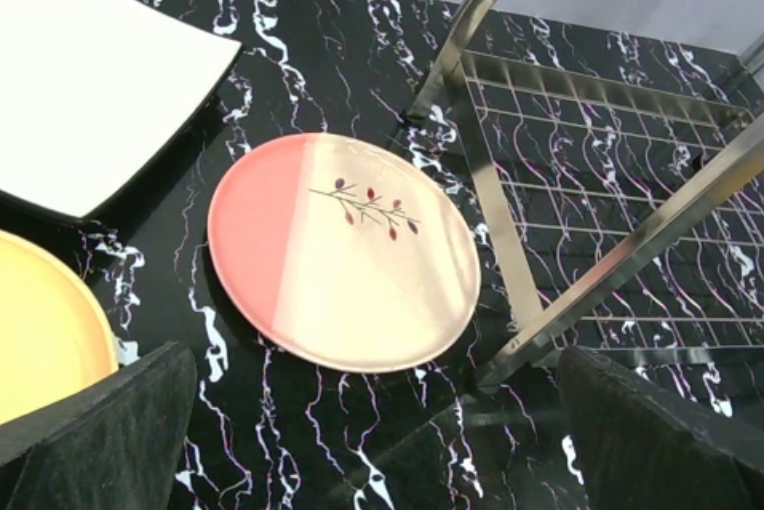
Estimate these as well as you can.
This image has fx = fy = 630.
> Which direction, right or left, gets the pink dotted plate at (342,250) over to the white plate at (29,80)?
left
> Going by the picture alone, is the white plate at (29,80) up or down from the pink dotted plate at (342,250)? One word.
up
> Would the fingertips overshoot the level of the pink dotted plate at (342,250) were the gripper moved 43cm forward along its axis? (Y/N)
Y
